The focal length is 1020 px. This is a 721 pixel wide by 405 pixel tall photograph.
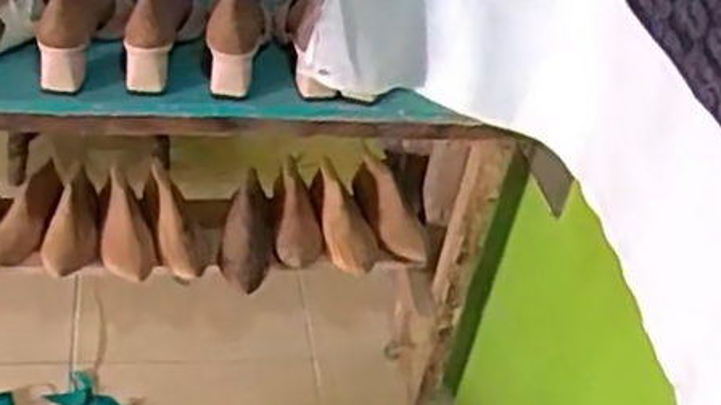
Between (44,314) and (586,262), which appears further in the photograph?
(44,314)

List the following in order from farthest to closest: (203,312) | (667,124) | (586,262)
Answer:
(203,312), (586,262), (667,124)

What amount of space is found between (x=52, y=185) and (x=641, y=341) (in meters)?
0.88

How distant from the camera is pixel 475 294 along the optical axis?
4.902ft

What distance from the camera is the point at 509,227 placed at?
4.587ft

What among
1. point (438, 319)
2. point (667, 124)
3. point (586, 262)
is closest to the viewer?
point (667, 124)

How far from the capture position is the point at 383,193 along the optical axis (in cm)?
165.6

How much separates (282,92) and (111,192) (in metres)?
0.46

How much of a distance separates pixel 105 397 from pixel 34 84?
1.973 feet

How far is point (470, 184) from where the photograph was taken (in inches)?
54.74

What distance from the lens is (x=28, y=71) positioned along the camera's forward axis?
117.5 cm

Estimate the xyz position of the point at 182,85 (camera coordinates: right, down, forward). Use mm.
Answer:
(-212, -139, 1198)

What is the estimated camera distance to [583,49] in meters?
1.22

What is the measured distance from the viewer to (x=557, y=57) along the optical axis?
1.24 metres

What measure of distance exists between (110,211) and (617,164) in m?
0.75

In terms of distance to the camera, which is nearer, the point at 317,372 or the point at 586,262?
the point at 586,262

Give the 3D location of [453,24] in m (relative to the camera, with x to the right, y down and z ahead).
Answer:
(0.111, -0.215, 1.236)

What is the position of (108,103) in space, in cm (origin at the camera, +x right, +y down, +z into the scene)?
(-29.6, -11.6, 117.7)

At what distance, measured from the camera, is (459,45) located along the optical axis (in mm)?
1246

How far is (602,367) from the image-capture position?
1.37 m

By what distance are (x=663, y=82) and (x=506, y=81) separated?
18.3 cm

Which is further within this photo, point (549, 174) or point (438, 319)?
point (438, 319)

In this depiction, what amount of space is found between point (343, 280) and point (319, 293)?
0.06 metres
